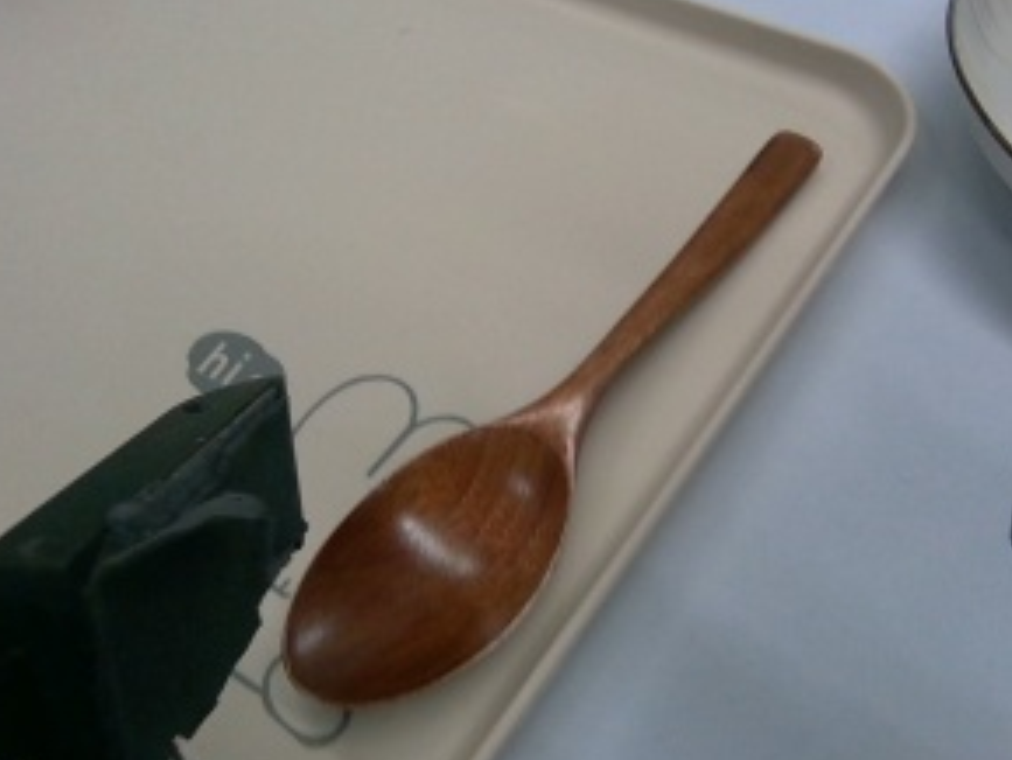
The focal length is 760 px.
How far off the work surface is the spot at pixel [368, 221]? 0.000 m
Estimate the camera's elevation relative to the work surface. 0.162 m
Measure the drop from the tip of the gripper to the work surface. 0.064 m
